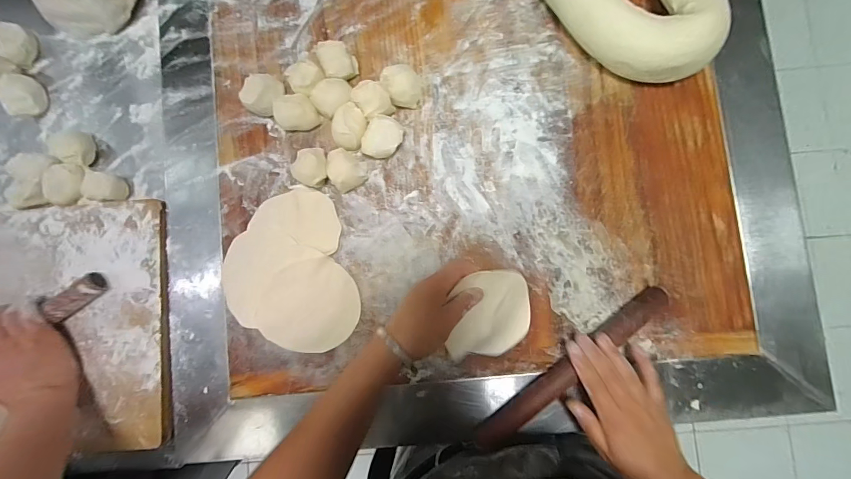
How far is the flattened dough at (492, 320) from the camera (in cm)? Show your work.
Opposite edges: (487, 270), (487, 356)
Physical size ≈ 9.8 cm
Apparent size = 356 − 270 = 86 px
Focal length ≈ 360 px
Depth = focal length × physical size ÷ apparent size = 360 × 9.8 ÷ 86 = 41.0 cm
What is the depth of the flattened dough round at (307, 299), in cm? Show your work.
Opposite edges: (256, 307), (361, 307)
Physical size ≈ 13.1 cm
Apparent size = 361 − 256 = 105 px
Depth = focal length × physical size ÷ apparent size = 360 × 13.1 ÷ 105 = 44.9 cm
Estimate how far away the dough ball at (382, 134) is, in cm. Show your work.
Opposite edges: (381, 114), (381, 158)
Physical size ≈ 5.5 cm
Apparent size = 158 − 114 = 44 px
Depth = focal length × physical size ÷ apparent size = 360 × 5.5 ÷ 44 = 45.0 cm
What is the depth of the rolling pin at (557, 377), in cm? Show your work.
Opposite edges: (475, 446), (665, 290)
Physical size ≈ 28.8 cm
Apparent size = √((665 − 475)² + (446 − 290)²) = 246 px
Depth = focal length × physical size ÷ apparent size = 360 × 28.8 ÷ 246 = 42.1 cm
